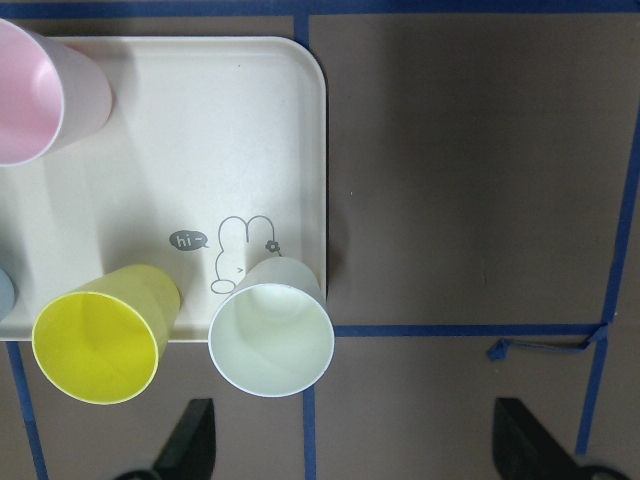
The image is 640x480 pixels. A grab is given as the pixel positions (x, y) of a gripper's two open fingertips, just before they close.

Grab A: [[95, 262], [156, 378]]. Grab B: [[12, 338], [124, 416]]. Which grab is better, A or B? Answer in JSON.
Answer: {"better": "A", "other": "slips"}

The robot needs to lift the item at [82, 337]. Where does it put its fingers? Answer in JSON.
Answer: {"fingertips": [[70, 274], [177, 354]]}

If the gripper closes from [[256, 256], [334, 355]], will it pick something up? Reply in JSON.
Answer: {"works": true}

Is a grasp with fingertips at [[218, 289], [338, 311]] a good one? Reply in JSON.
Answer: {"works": true}

